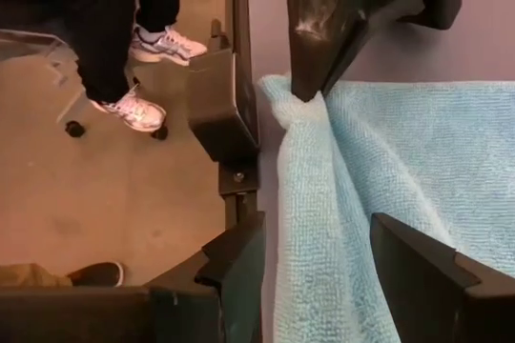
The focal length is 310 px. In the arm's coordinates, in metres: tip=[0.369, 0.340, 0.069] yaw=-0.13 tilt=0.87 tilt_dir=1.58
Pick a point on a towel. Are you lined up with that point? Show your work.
Towel: at (429, 163)
Going straight down, the gripper lands at: (321, 244)
Error right in the image ≈ 0.064 m
Error up in the image ≈ 0.057 m
Image right, in the arm's axes = (cos(yaw), sin(yaw)) = (cos(-0.13), sin(-0.13)) = (0.992, -0.130)
Image up, in the arm's axes = (-sin(yaw), cos(yaw)) = (0.130, 0.992)
Move = error right * image right + error up * image up = 0.064 * (0.992, -0.130) + 0.057 * (0.130, 0.992) = (0.071, 0.048) m
Goal = tip + move = (0.369, 0.340) + (0.071, 0.048) = (0.440, 0.388) m
Distance to move = sqrt(0.071^2 + 0.048^2) = 0.086 m
Lined up (within 0.02 m)? 0.086 >= 0.02, so no
